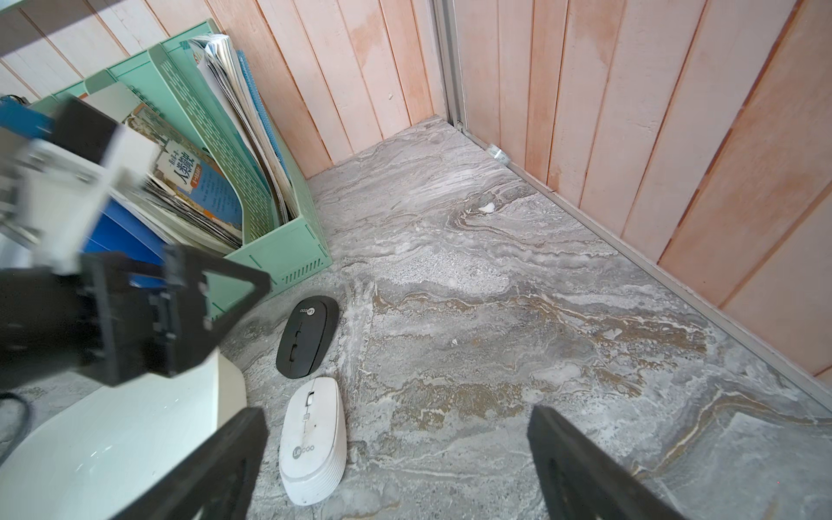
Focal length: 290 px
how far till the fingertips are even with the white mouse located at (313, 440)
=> 0.10 metres
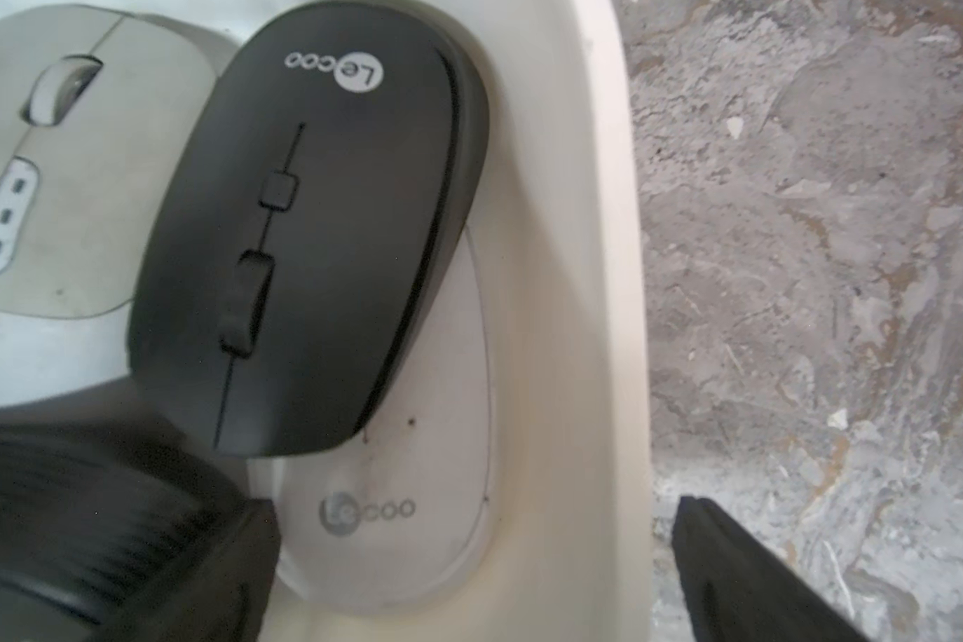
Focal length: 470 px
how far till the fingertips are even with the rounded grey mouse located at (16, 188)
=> 0.03 metres
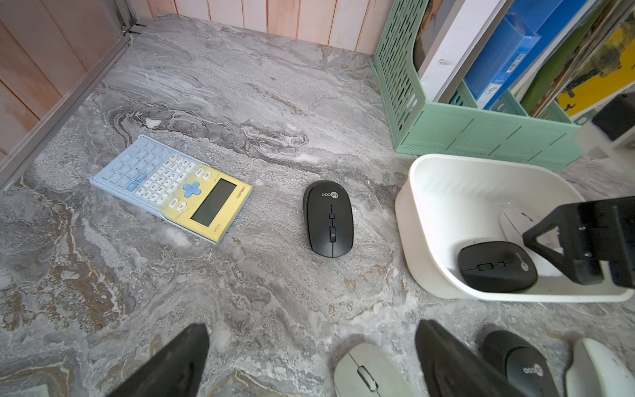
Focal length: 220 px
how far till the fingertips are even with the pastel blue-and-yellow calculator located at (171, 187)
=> 0.17 metres
